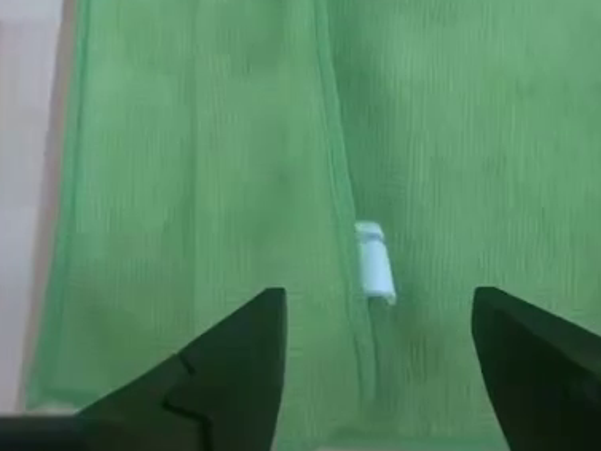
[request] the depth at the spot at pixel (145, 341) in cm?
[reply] about 14.9 centimetres
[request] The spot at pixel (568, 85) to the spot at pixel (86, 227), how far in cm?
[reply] about 14.8 centimetres
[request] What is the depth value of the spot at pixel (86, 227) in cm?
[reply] about 15.3 centimetres
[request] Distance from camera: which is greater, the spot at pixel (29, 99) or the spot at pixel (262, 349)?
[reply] the spot at pixel (29, 99)
